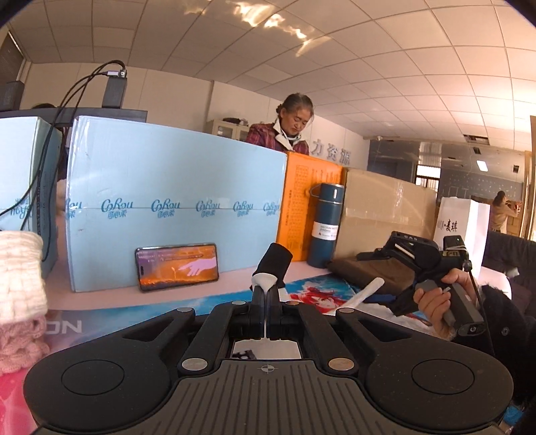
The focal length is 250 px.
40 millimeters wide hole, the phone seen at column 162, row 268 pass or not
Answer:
Nope
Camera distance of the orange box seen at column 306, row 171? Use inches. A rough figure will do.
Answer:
The z-distance from the camera to the orange box seen at column 306, row 171 is 25 inches.
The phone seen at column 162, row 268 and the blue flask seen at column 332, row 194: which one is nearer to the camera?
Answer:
Between the phone seen at column 162, row 268 and the blue flask seen at column 332, row 194, the lens is nearest to the phone.
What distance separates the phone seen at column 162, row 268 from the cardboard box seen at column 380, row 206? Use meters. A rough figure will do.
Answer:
Straight-line distance, the phone seen at column 162, row 268 to the cardboard box seen at column 380, row 206: 0.64 meters.
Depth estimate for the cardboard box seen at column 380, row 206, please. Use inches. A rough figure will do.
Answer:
The estimated depth of the cardboard box seen at column 380, row 206 from the camera is 28 inches.
